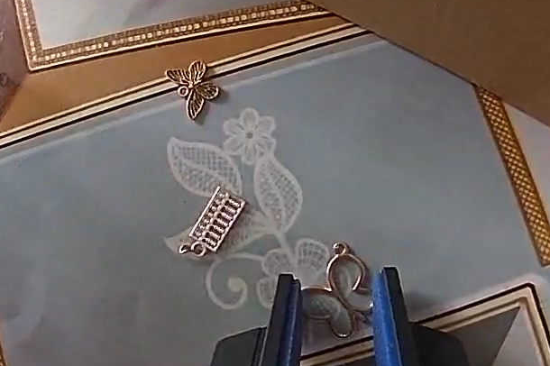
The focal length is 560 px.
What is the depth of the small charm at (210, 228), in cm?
13.4
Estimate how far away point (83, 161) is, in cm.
13.7
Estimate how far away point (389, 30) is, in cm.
13.4
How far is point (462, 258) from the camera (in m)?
0.129
